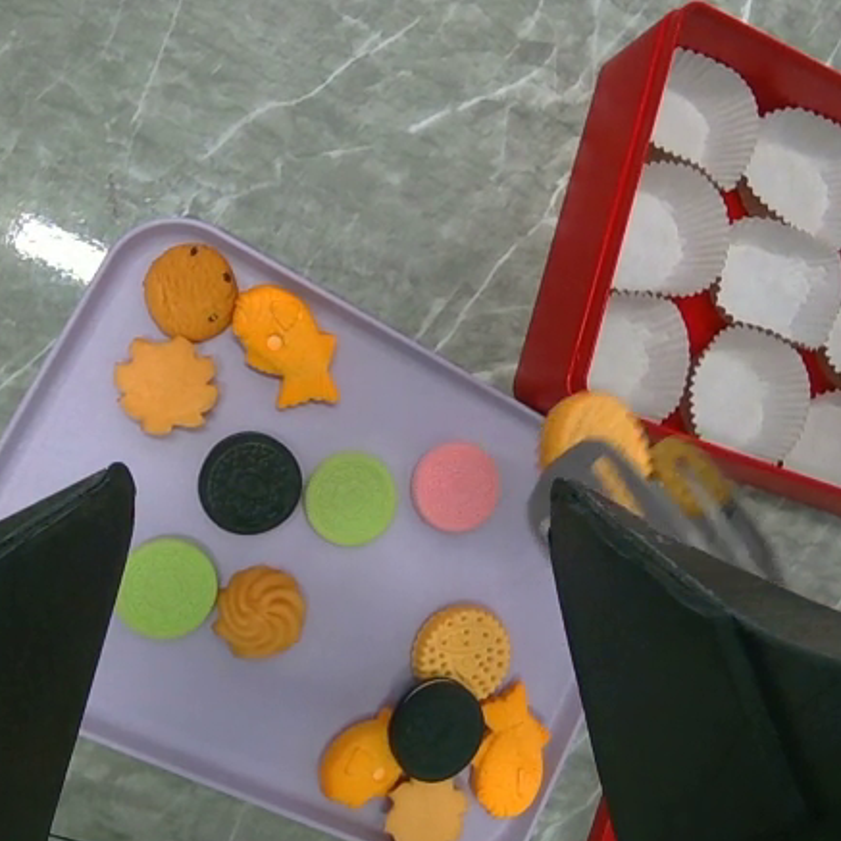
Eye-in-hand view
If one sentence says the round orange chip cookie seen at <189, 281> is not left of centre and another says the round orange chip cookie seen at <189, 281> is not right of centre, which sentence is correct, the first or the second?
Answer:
the second
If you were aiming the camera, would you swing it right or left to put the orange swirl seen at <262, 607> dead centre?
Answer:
left
